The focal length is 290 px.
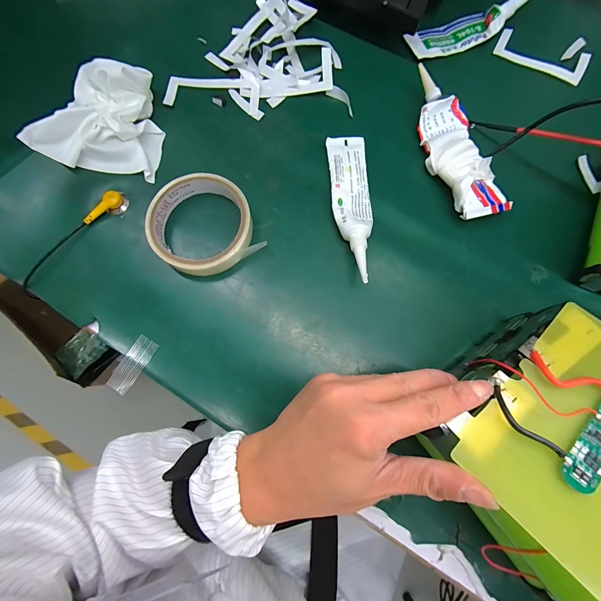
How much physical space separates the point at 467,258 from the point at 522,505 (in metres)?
0.20

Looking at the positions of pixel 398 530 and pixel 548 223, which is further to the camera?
pixel 548 223

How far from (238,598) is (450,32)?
0.60m

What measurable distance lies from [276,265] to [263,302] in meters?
0.04

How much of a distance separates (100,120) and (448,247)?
361 mm

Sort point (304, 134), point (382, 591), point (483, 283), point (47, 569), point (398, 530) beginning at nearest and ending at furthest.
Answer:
point (47, 569) < point (398, 530) < point (483, 283) < point (304, 134) < point (382, 591)

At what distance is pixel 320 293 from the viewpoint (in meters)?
0.27

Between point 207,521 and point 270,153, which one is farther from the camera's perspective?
point 270,153

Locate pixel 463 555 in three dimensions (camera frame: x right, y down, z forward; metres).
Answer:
(0.124, 0.194, 0.223)

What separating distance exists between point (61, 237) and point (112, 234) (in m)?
0.04

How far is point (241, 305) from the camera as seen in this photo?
0.26 meters

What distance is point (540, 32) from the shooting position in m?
0.34

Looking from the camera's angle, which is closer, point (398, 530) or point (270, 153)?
point (398, 530)

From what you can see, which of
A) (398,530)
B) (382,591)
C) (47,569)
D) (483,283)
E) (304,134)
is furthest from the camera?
(382,591)

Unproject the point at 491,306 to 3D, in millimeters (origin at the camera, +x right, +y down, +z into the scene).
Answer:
(175, 6, 268)

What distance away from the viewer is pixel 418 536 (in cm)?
22.6

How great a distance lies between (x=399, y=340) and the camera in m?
0.26

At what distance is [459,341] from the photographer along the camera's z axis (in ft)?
0.86

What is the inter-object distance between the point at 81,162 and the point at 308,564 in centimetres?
49.5

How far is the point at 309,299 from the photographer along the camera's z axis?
268 mm

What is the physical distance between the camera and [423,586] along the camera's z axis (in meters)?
0.81

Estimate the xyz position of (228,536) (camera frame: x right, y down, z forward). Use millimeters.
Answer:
(-44, 145, 180)

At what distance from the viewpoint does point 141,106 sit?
290mm
